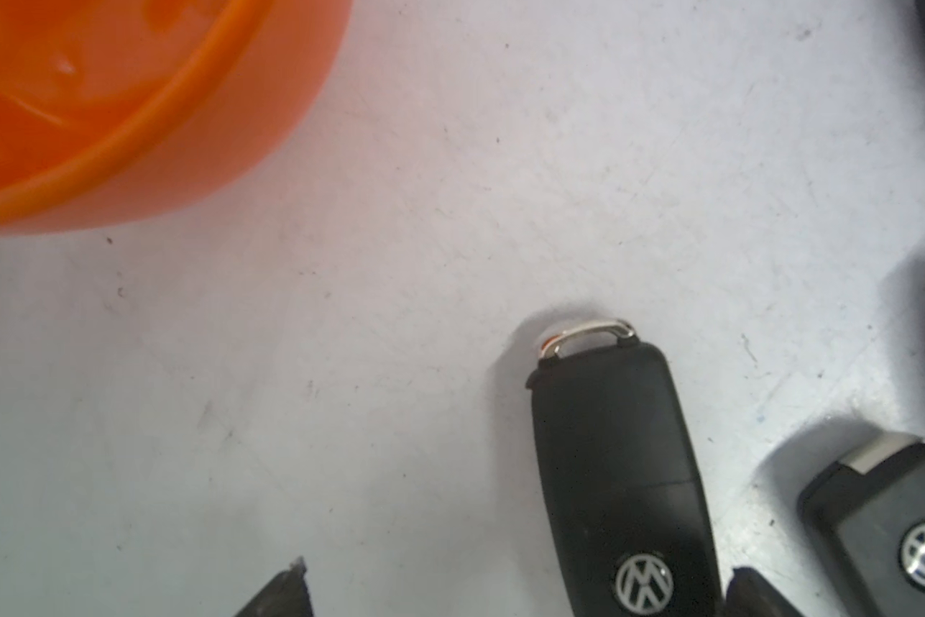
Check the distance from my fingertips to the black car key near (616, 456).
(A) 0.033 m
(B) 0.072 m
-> A
